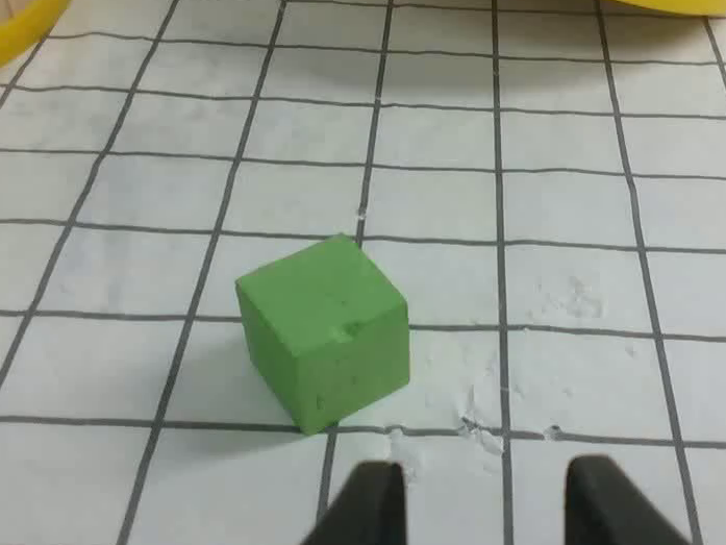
What's the as-the-crow-flies distance from the point at (203,266) to the green cube located at (325,329)? (in inches) No need to be exact.
roughly 3 inches

What's the as-the-crow-flies distance from the point at (589,318) to the point at (640,110)? (in inches) No need to be exact.
roughly 5 inches

What's the as-the-crow-flies distance from the point at (487,135) to the point at (533,320)? (in inches) No need to be exact.
roughly 4 inches

